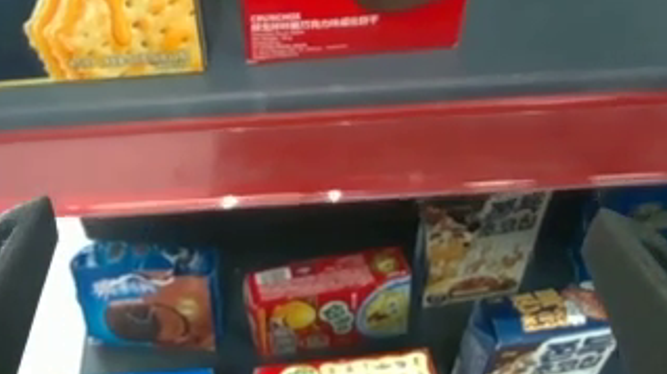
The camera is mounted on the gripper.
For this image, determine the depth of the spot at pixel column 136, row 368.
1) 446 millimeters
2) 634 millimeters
2) 634 millimeters
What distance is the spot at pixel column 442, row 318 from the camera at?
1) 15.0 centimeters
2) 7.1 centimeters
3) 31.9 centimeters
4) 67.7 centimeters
4) 67.7 centimeters
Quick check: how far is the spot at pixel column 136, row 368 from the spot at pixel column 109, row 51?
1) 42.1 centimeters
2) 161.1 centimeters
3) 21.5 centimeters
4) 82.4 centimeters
1) 42.1 centimeters
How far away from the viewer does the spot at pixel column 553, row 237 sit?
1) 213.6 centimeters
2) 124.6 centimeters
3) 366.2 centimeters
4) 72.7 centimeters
4) 72.7 centimeters
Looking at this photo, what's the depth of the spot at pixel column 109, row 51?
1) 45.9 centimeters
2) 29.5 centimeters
2) 29.5 centimeters
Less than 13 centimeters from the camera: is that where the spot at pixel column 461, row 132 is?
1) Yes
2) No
2) No
